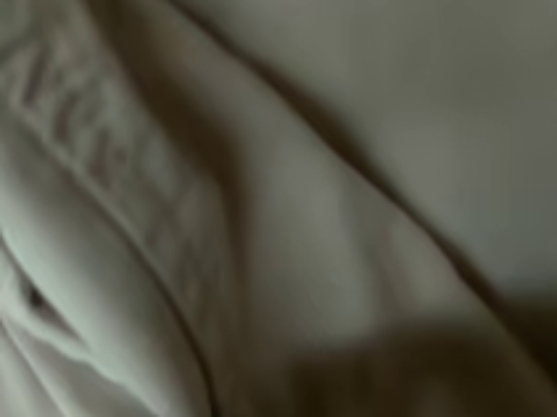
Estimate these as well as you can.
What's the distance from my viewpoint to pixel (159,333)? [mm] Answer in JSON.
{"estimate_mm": 131}
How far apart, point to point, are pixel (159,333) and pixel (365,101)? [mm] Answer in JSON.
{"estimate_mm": 48}
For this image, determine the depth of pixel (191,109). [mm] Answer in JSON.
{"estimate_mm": 139}
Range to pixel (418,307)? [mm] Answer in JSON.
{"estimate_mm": 131}
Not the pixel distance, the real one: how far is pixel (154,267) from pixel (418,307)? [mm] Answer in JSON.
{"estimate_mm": 40}
